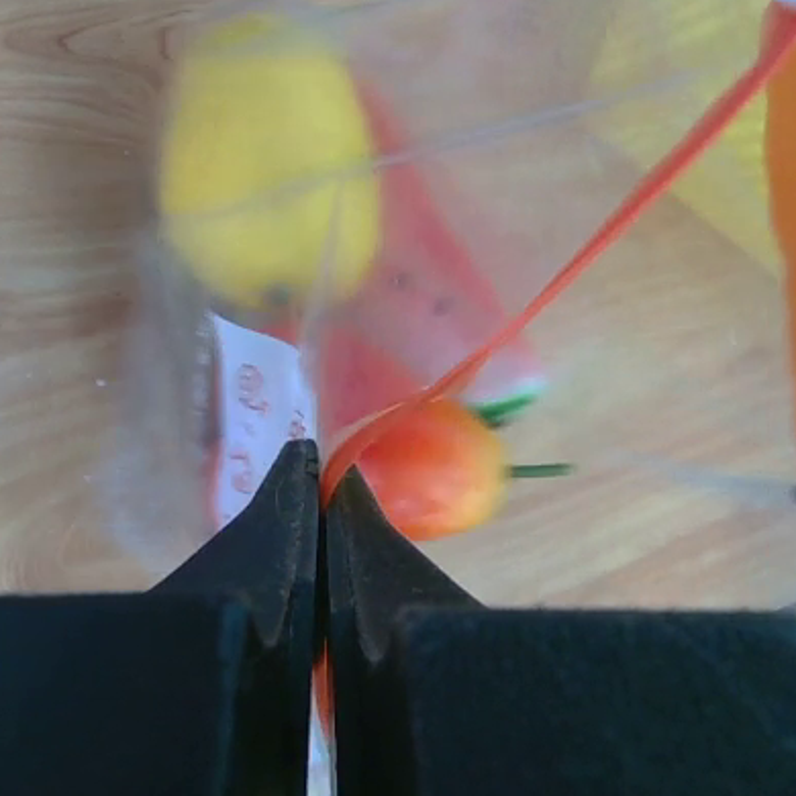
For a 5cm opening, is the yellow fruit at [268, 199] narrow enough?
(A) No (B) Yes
(A) No
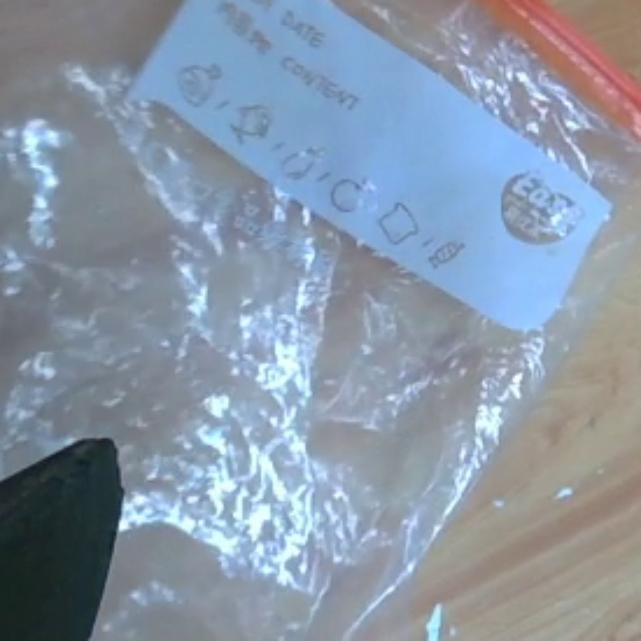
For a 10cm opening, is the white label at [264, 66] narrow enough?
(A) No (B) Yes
(B) Yes
